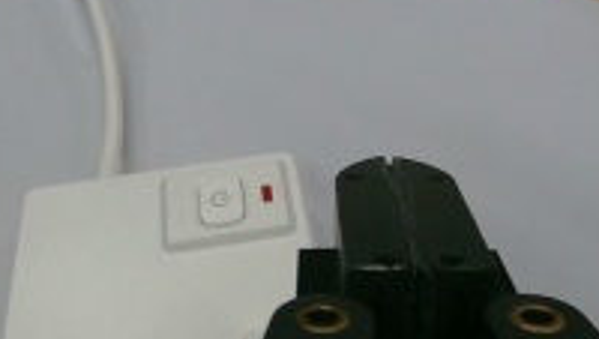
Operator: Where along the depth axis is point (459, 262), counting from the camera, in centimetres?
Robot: 7.8 cm.
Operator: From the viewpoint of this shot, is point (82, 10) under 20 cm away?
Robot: Nope.
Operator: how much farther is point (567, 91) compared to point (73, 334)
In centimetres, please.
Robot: 8.5 cm.
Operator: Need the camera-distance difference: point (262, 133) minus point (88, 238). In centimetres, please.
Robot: 5.8 cm.
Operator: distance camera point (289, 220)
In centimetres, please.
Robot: 18.9 cm.
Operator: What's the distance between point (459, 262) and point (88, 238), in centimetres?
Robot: 13.9 cm.
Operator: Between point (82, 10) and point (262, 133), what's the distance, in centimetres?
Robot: 11.9 cm.
